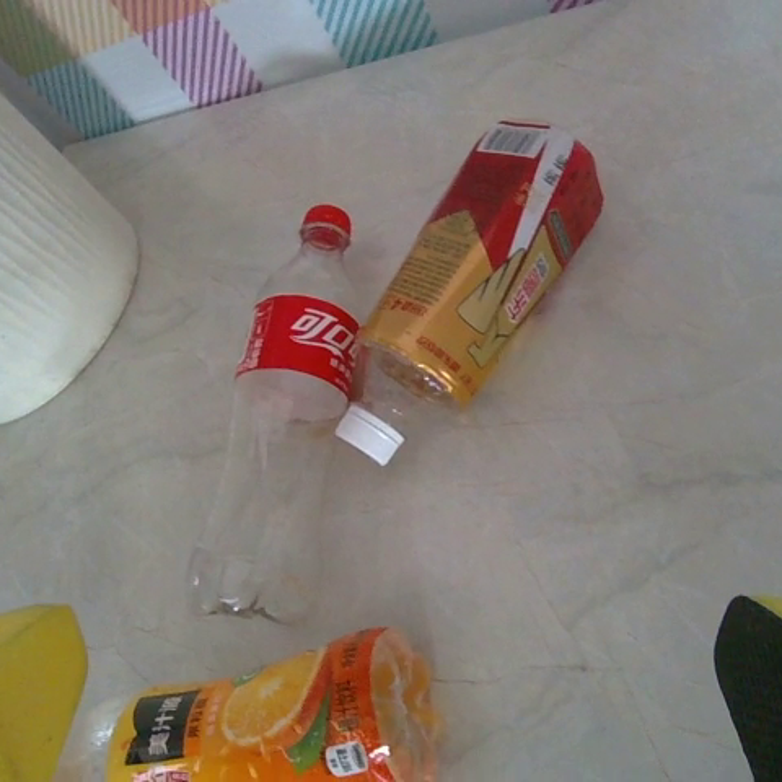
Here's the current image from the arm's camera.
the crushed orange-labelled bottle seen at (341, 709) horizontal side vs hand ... Left
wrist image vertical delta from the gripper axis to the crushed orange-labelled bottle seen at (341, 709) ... Down by 13 cm
